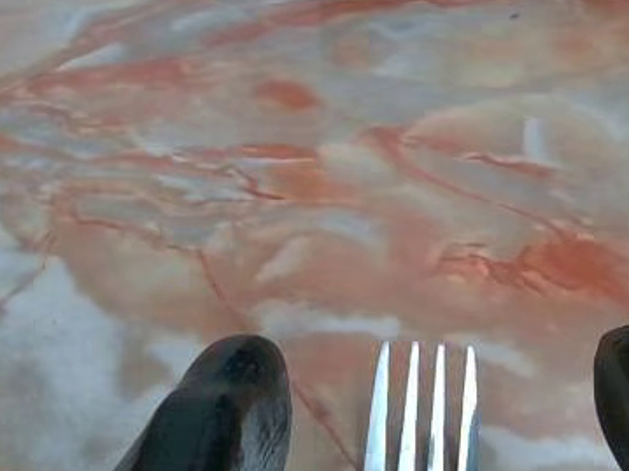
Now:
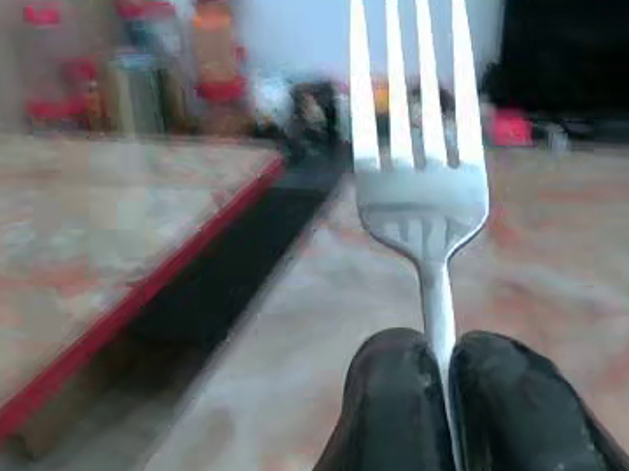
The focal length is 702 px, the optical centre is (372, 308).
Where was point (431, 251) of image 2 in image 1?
moved
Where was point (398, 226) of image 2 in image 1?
moved
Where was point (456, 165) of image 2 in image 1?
moved
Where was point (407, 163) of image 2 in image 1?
moved
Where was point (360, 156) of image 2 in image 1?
moved
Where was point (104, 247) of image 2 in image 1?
out of view
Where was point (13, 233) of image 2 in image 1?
out of view
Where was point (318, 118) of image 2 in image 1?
out of view
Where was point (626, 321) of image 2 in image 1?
out of view
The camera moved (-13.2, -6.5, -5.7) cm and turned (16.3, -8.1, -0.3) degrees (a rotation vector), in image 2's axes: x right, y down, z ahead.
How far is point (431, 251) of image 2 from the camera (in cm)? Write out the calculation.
Match in image 1: it moved, so can't triangulate
Depth by eye ≈ 11.9 cm
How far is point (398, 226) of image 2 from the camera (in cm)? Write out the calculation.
Match in image 1: it moved, so can't triangulate
Depth by eye ≈ 12.2 cm
